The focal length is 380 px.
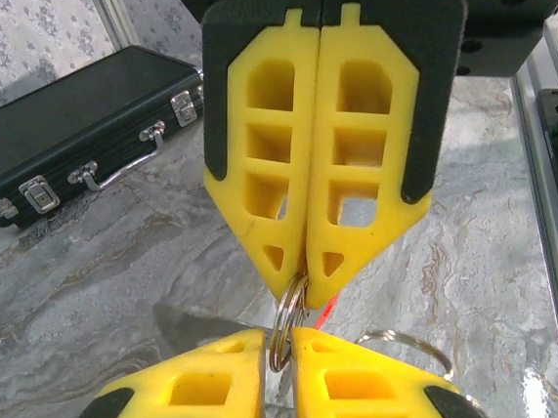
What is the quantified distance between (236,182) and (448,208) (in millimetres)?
312

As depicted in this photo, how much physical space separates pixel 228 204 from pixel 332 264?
29mm

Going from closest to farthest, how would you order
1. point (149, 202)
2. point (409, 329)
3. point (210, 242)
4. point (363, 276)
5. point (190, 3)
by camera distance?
point (190, 3)
point (409, 329)
point (363, 276)
point (210, 242)
point (149, 202)

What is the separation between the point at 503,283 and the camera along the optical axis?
296mm

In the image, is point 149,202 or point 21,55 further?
point 21,55

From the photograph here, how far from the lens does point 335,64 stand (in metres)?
0.077

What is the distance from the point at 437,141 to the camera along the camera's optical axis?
0.076 meters

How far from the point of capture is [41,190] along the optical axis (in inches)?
15.85

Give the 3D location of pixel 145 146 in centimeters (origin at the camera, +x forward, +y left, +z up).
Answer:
(47.1, 16.6, 7.7)

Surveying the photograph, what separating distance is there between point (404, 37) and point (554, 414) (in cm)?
26.5

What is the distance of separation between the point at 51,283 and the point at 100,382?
0.128 m

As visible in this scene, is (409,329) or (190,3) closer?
(190,3)

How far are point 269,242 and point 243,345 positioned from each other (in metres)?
0.024

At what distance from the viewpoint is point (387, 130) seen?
0.255 feet

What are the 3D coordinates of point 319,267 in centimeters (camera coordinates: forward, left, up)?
(9.0, -0.9, -1.4)

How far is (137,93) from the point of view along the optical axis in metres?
0.467

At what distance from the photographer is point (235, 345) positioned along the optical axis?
0.082 meters

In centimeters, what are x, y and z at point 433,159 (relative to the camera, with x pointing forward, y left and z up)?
(7.8, -3.1, 1.0)

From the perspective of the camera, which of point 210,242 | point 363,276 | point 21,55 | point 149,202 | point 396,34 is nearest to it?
point 396,34

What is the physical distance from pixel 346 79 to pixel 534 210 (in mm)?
334

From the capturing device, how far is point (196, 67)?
49.1 centimetres

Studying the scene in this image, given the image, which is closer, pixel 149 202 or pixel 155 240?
pixel 155 240

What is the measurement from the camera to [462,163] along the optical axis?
394 millimetres
